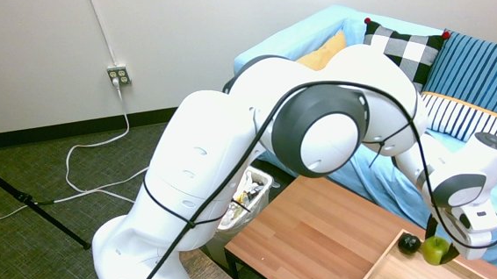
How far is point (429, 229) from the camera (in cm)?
89.2
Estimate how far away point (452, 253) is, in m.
0.81
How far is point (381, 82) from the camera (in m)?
0.43
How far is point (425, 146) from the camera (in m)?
0.69
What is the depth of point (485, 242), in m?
0.72
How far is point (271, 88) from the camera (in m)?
0.41
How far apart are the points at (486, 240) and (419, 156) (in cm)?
23.0
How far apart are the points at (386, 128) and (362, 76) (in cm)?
8.7
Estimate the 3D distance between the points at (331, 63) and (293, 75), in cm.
8.0
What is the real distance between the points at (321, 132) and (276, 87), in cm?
8.3
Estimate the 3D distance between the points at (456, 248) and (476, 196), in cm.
17.8
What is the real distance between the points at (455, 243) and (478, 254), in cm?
5.4
